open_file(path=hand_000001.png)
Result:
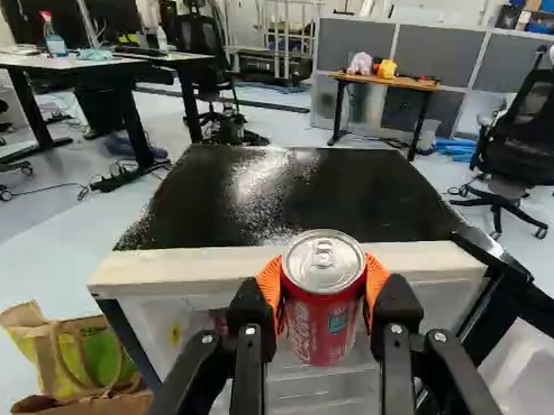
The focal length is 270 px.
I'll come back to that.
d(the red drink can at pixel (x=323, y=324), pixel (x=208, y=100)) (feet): 11
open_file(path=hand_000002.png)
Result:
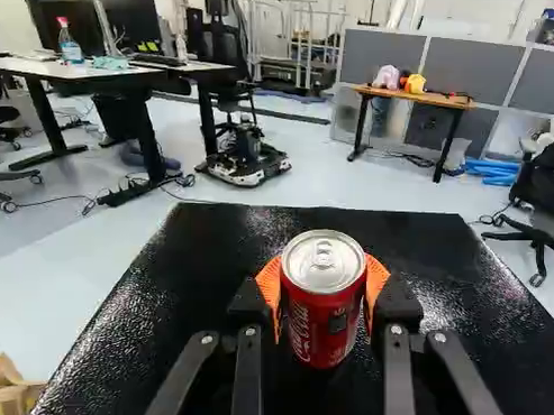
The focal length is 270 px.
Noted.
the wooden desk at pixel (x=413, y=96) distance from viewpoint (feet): 7
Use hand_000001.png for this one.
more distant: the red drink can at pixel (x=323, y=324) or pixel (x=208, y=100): pixel (x=208, y=100)
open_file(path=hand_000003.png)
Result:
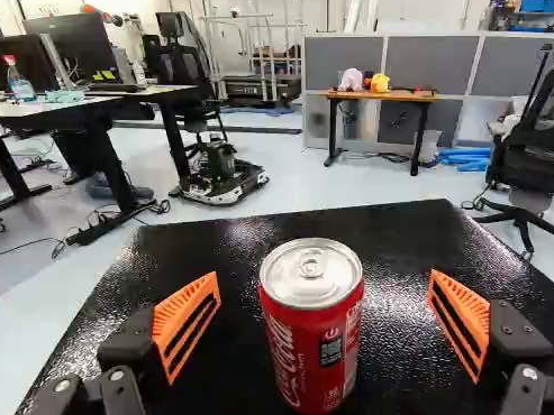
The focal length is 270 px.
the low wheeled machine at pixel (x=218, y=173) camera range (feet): 7
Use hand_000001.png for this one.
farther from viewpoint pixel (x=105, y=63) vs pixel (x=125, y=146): pixel (x=125, y=146)
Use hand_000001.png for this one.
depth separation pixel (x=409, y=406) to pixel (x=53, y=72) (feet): 5
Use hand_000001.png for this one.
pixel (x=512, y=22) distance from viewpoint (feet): 8
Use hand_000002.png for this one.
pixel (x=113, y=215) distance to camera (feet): 6
